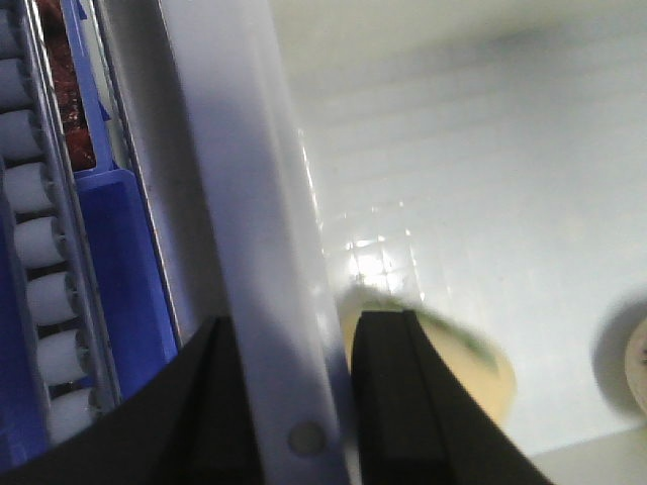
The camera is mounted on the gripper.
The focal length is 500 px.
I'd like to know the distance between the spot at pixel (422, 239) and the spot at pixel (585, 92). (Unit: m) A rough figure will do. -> 0.15 metres
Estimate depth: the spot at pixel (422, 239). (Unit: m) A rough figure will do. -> 0.31 metres
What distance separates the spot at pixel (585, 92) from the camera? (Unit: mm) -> 323 millimetres
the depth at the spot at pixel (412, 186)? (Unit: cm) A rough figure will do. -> 31 centimetres
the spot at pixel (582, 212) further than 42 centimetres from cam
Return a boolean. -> False
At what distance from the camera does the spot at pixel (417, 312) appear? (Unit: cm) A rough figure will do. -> 29 centimetres
